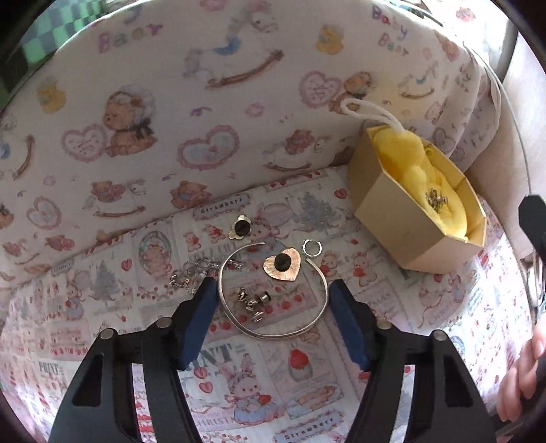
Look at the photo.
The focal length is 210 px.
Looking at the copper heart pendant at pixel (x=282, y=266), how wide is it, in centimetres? around 2.4 cm
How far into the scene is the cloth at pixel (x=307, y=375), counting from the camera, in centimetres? around 10.0 cm
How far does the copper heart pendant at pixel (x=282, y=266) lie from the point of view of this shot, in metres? around 0.131 m
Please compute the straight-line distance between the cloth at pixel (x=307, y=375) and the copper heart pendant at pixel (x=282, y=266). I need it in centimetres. around 7.1 cm
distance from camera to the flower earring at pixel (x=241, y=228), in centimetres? around 14.2 cm
